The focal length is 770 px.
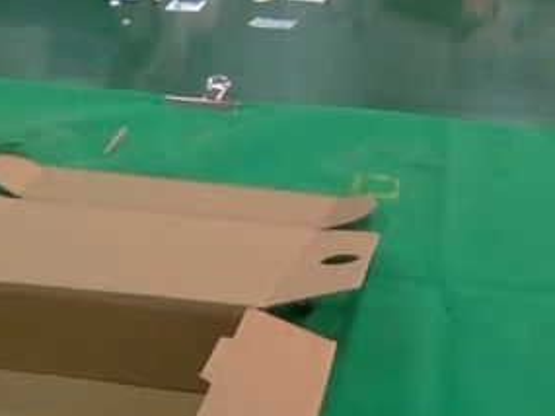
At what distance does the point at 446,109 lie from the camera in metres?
2.58

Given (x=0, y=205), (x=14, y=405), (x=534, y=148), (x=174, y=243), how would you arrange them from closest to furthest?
(x=14, y=405)
(x=174, y=243)
(x=0, y=205)
(x=534, y=148)

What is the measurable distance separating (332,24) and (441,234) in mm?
2865

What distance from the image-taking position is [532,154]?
0.66 meters

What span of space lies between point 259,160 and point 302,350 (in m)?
0.31

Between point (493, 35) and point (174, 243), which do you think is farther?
point (493, 35)

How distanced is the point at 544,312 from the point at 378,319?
0.349 ft

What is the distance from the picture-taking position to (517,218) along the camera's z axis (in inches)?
22.46

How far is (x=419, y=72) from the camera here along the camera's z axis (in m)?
2.85

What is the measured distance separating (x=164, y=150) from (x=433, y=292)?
294 millimetres

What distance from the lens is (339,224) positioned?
1.852ft

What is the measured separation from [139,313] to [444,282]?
20.2 cm

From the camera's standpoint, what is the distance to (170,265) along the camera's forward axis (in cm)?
47.5

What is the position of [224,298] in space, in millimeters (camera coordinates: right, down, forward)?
(-26, 47, 419)

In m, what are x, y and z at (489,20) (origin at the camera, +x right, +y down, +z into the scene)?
(0.964, -0.856, 3.332)

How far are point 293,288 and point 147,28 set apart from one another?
3.02 meters

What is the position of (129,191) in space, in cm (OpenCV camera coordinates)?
(-11.3, -1.4, 62.3)

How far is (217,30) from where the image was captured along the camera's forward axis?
3268 millimetres

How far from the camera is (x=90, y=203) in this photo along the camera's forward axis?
60.5 centimetres

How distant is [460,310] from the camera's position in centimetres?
48.5

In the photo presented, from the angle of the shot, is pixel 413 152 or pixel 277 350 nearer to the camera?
pixel 277 350

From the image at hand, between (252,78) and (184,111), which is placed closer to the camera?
(184,111)

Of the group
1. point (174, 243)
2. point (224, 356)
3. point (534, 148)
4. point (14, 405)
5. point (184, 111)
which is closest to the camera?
point (224, 356)
